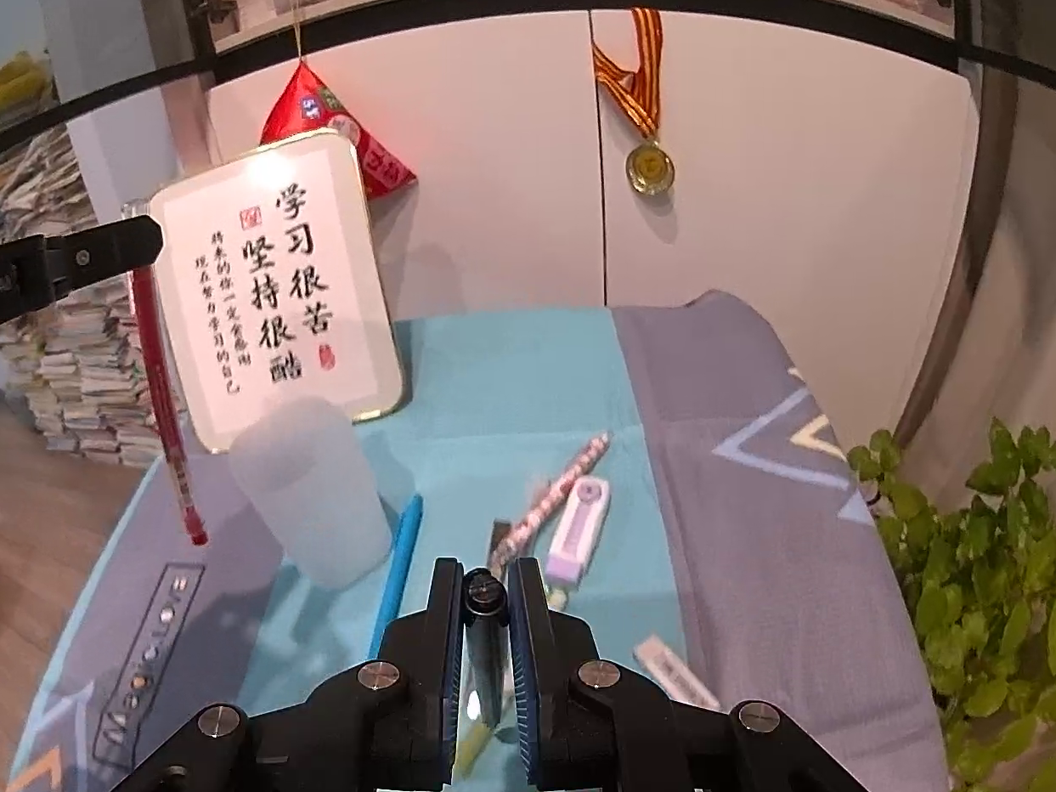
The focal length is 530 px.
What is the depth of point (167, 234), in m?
0.358
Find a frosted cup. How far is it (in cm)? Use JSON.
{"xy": [296, 449], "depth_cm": 29.2}
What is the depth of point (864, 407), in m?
0.695
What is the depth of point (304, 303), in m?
0.391
